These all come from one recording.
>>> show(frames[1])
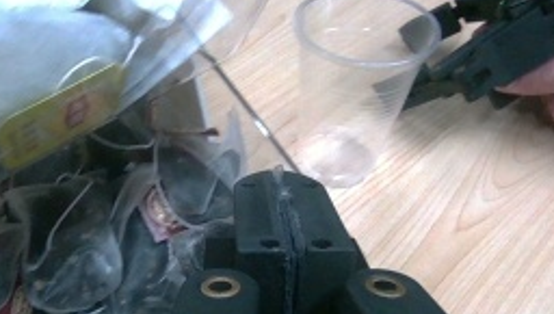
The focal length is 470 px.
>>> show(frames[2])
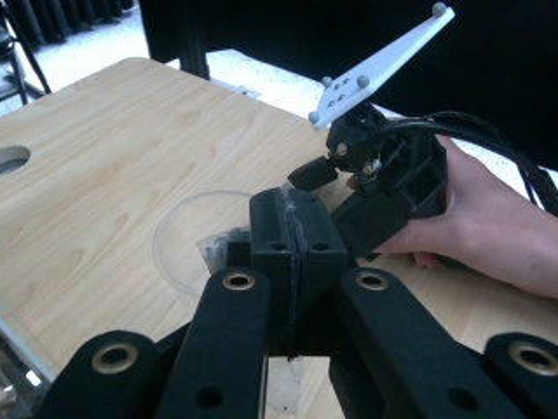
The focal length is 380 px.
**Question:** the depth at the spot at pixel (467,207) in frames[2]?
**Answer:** ~0.244 metres.

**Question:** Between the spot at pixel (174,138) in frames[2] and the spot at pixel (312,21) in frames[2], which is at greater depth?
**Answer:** The spot at pixel (312,21) in frames[2].

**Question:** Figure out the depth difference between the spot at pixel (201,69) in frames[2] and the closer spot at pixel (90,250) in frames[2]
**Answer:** ~1.127 metres.

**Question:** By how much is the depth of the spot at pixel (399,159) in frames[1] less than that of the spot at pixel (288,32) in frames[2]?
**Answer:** 1.049 metres.

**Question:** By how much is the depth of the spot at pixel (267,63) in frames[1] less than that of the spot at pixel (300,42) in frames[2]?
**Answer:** 0.978 metres.

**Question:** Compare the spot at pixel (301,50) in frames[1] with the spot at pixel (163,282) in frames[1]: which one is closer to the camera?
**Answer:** The spot at pixel (163,282) in frames[1].

